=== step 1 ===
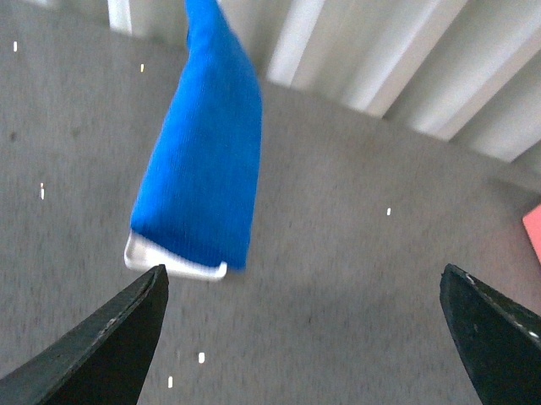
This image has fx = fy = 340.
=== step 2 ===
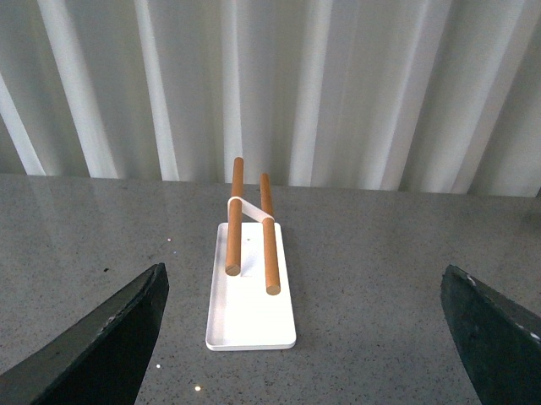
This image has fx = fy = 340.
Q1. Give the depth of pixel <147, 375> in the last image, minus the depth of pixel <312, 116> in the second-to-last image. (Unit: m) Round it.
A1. -0.24 m

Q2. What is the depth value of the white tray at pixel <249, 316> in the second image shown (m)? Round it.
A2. around 0.42 m

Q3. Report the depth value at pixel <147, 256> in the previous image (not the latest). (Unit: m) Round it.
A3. around 0.34 m

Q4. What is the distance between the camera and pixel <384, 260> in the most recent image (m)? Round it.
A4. around 0.53 m

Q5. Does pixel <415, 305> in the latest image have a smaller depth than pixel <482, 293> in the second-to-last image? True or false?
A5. false

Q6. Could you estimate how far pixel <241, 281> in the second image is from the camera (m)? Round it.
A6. around 0.47 m

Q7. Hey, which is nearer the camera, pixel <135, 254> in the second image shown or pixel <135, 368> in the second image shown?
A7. pixel <135, 368> in the second image shown

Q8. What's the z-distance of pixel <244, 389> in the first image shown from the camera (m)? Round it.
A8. around 0.31 m

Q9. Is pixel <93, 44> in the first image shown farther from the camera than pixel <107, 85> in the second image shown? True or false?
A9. false

